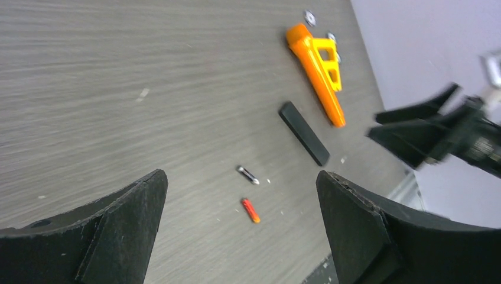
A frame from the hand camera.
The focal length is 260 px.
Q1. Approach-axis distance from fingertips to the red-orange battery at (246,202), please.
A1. 10.4 cm

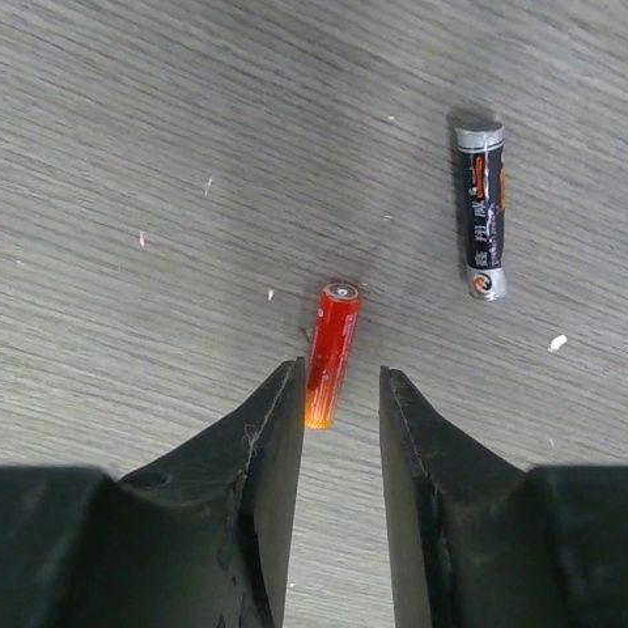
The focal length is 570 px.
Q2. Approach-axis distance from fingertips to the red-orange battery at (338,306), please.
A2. 1.2 cm

